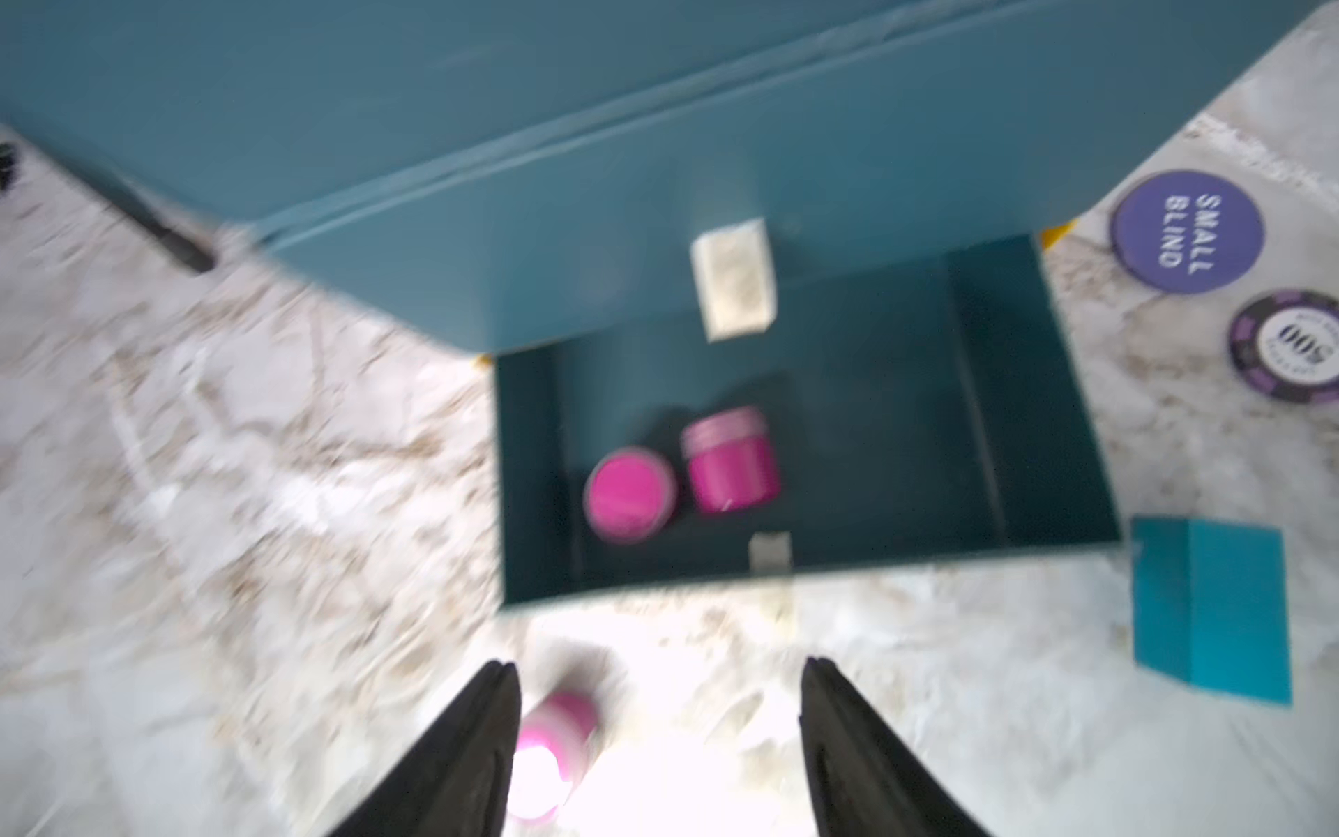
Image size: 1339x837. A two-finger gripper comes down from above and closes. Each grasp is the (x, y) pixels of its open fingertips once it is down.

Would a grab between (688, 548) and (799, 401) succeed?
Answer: No

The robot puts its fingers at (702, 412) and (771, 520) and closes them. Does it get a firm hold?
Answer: Yes

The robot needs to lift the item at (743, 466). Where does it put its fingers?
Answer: [[718, 398], [751, 538]]

